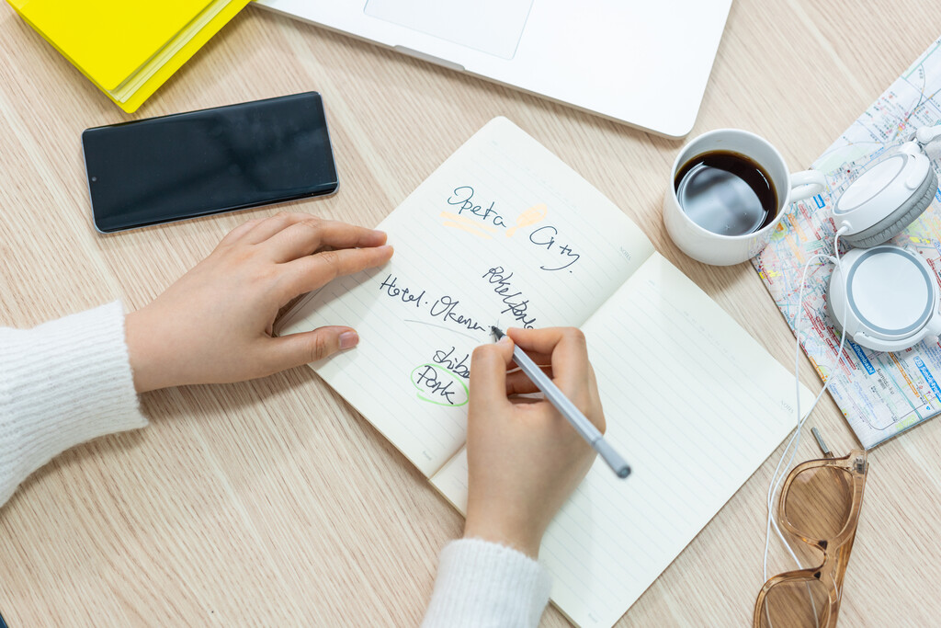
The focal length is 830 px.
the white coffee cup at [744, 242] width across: 84 millimetres.
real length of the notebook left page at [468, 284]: 212 millimetres.
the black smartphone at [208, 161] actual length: 162 millimetres.
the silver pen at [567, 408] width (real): 8 millimetres.
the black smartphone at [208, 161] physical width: 69 millimetres.
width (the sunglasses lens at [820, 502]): 48 millimetres.
